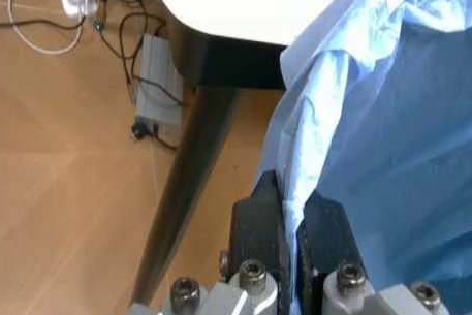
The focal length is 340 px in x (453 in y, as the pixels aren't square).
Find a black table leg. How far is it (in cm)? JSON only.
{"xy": [210, 120], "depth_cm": 35.2}
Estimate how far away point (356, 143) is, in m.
0.19
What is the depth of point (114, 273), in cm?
85.1
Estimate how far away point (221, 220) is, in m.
1.03
